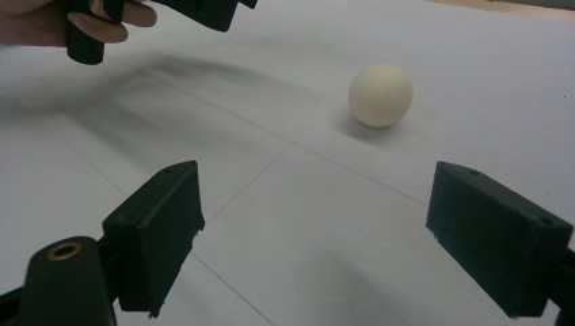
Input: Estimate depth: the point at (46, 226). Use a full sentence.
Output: In this image, the depth of the point at (46, 226) is roughly 6.3 inches.
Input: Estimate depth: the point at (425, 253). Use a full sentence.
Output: In this image, the depth of the point at (425, 253) is roughly 5.4 inches.
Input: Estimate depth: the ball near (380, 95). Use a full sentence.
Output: In this image, the depth of the ball near (380, 95) is roughly 6.9 inches.
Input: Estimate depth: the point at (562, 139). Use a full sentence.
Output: In this image, the depth of the point at (562, 139) is roughly 7.2 inches.
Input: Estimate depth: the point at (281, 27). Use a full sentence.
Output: In this image, the depth of the point at (281, 27) is roughly 13.0 inches.
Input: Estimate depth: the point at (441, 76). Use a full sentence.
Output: In this image, the depth of the point at (441, 76) is roughly 9.5 inches.
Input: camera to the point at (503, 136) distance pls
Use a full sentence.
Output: The scene depth at the point at (503, 136) is 7.4 inches.
